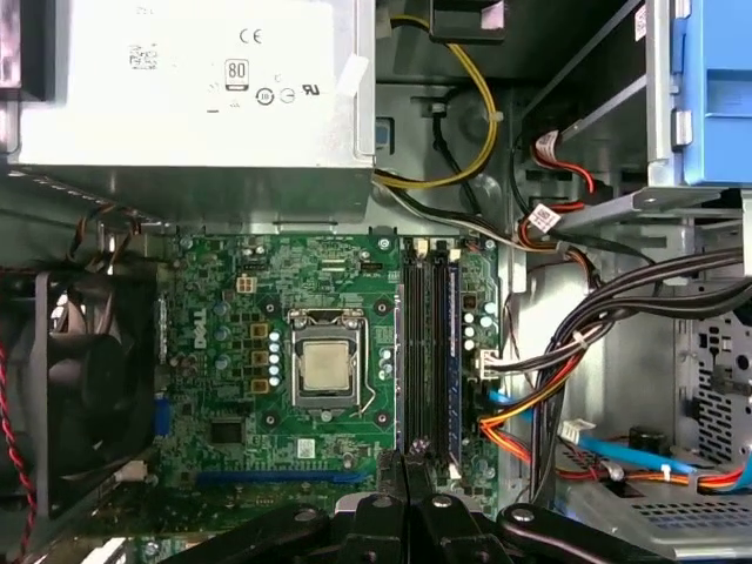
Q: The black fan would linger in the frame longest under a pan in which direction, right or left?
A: left
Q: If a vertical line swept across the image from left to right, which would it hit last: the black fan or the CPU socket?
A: the CPU socket
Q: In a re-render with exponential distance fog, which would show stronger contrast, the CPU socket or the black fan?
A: the black fan
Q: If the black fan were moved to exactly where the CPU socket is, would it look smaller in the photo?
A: yes
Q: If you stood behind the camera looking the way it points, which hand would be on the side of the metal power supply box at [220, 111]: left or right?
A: left
